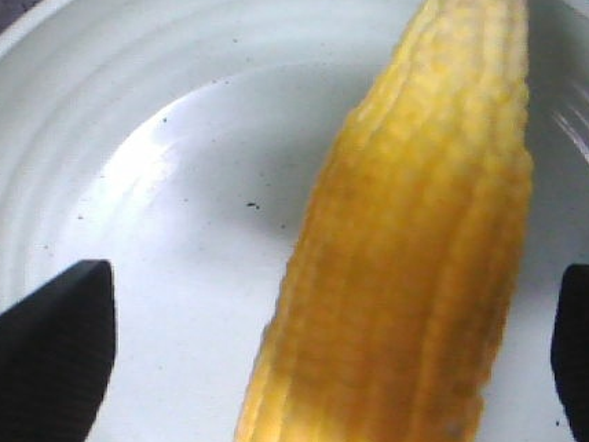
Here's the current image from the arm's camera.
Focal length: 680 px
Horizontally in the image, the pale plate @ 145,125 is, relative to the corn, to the left.
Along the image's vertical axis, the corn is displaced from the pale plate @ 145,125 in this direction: down.
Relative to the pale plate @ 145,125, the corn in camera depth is closer.
